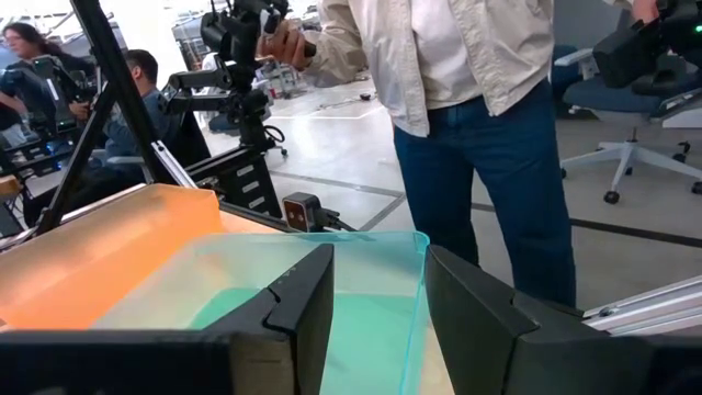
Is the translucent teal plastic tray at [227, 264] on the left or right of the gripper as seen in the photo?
Left, judging by the image.
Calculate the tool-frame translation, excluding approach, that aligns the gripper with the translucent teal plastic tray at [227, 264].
It's 152 mm left and 148 mm down in the gripper's frame.
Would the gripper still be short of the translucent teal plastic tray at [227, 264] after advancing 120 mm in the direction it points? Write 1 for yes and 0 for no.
1
